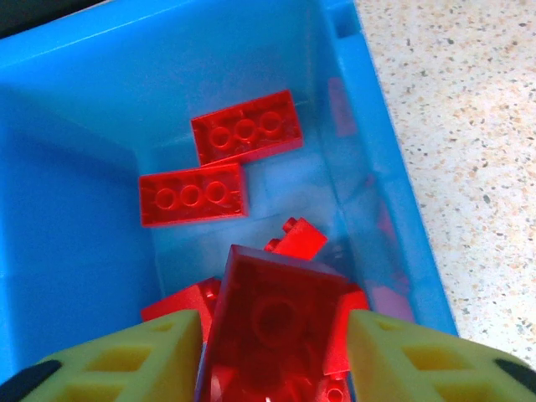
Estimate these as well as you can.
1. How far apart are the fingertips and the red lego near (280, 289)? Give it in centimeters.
About 1.1cm.
